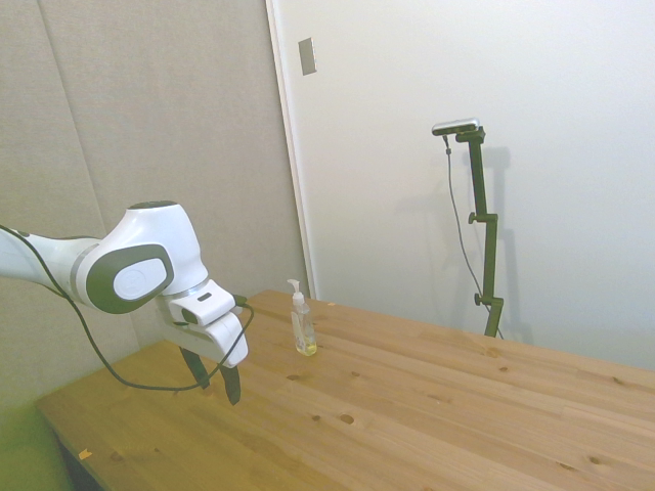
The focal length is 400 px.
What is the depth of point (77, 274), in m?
0.522
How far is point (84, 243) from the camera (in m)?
0.573
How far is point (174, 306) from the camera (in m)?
0.597
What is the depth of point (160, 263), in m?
0.547
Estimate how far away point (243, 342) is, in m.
0.612
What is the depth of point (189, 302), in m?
0.596
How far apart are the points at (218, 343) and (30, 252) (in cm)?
27.5
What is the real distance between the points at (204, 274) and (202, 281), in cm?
1.2
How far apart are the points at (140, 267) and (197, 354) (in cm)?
24.8
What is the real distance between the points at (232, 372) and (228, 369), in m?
0.013
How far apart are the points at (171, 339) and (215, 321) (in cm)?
16.2
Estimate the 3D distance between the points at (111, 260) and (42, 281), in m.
0.134
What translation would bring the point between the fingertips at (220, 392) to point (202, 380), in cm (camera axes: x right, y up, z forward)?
-3.7, 1.6, 1.6
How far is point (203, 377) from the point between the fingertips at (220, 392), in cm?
4.4
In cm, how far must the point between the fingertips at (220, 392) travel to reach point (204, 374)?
4.6
